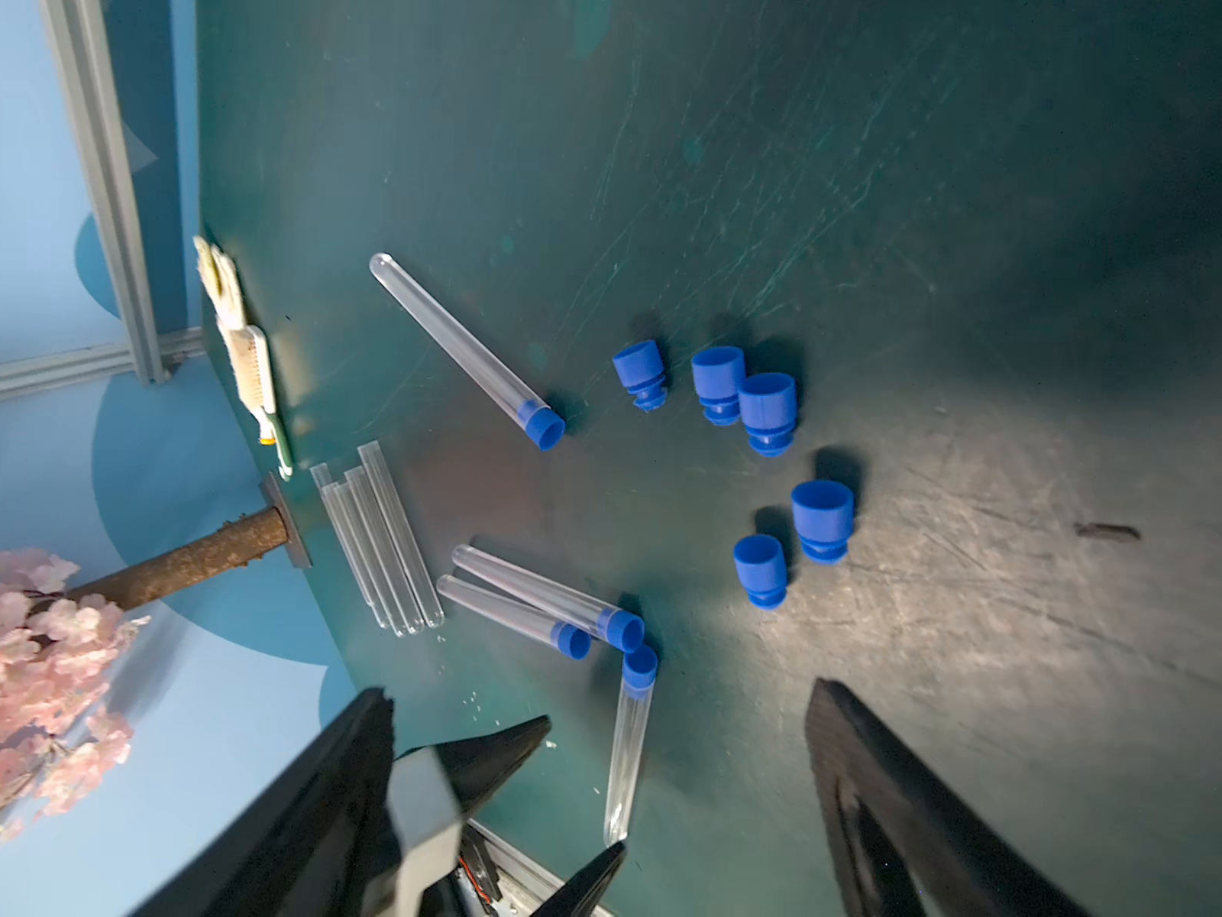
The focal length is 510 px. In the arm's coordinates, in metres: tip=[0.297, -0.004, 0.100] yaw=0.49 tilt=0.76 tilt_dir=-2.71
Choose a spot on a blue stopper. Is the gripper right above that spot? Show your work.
Blue stopper: at (759, 558)
Where the gripper would land: (788, 528)
Offset right in the picture ~ -0.007 m
Offset up in the picture ~ -0.015 m
Picture right, in the arm's axes = (cos(yaw), sin(yaw)) = (cos(0.49), sin(0.49)) = (0.882, 0.471)
Picture up, in the arm's axes = (-sin(yaw), cos(yaw)) = (-0.471, 0.882)
Move = offset right * picture right + offset up * picture up = -0.007 * (0.882, 0.471) + (-0.015) * (-0.471, 0.882) = (0.001, -0.017) m
New position = tip + move = (0.297, -0.004) + (0.001, -0.017) = (0.298, -0.021) m
Distance to move = sqrt(0.001**2 + (-0.017)**2) = 0.017 m
Lined up (within 0.02 m)? 0.017 < 0.02, so yes
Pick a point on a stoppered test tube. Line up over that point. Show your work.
Stoppered test tube: at (520, 403)
Where the gripper would land: (788, 528)
Offset right in the picture ~ -0.128 m
Offset up in the picture ~ -0.001 m
Picture right, in the arm's axes = (cos(yaw), sin(yaw)) = (cos(0.49), sin(0.49)) = (0.882, 0.471)
Picture up, in the arm's axes = (-sin(yaw), cos(yaw)) = (-0.471, 0.882)
Move = offset right * picture right + offset up * picture up = -0.128 * (0.882, 0.471) + (-0.001) * (-0.471, 0.882) = (-0.112, -0.061) m
New position = tip + move = (0.297, -0.004) + (-0.112, -0.061) = (0.185, -0.065) m
Distance to move = sqrt((-0.112)**2 + (-0.061)**2) = 0.128 m
Lined up before moving (within 0.02 m)? 0.128 >= 0.02, so no
